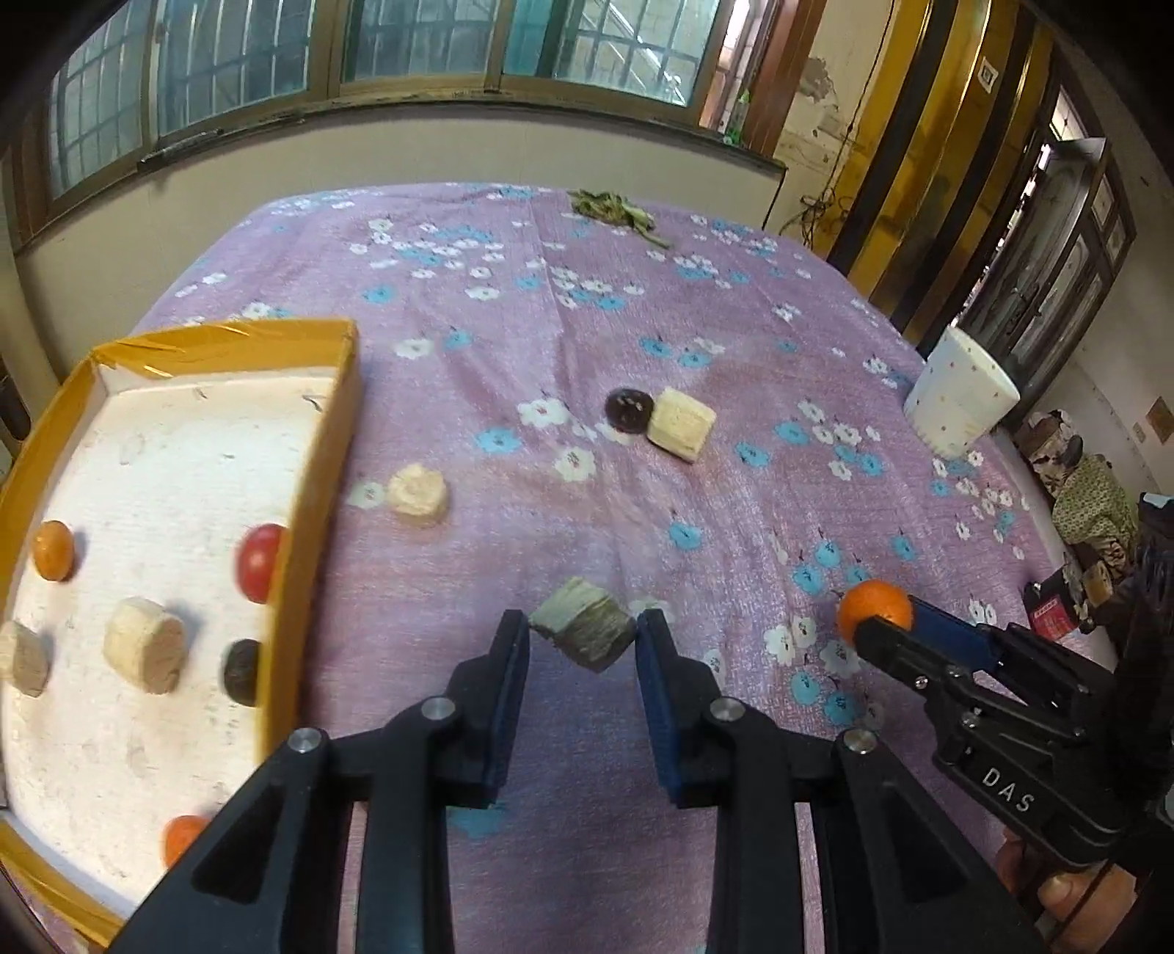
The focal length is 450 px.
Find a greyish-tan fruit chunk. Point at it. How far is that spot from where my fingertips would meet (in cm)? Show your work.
Where the fingertips would meet: at (578, 623), depth ≈ 13.1 cm
Greyish-tan fruit chunk: at (584, 633), depth ≈ 10.9 cm
Ahead = object depth − fingertip depth = 10.9 − 13.1 = -2.2 cm
Right of the fingertips ≈ 0.1 cm
Down from the fingertips ≈ -0.3 cm
Total distance = √(ahead² + right² + down²) = √((-2.2)² + 0.1² + (-0.3)²) = 2.2 cm
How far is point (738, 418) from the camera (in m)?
0.28
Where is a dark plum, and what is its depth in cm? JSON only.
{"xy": [629, 408], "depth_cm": 23.9}
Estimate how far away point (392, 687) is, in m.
0.15
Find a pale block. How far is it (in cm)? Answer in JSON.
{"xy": [683, 424], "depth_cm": 23.0}
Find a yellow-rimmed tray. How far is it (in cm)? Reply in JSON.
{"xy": [323, 470], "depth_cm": 17.0}
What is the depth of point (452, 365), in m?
0.26
